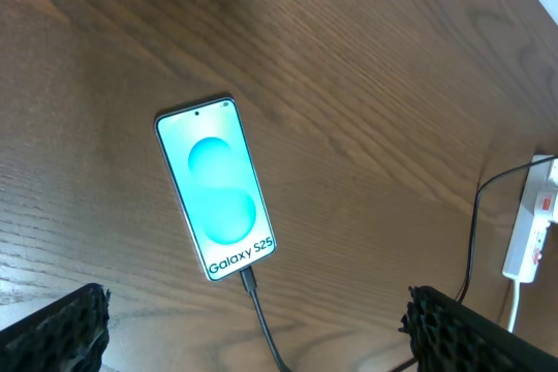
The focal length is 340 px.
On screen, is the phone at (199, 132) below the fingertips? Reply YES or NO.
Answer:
NO.
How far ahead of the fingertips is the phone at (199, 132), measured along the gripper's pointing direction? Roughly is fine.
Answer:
Roughly 19 cm.
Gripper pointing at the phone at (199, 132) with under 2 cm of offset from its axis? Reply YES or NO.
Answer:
NO
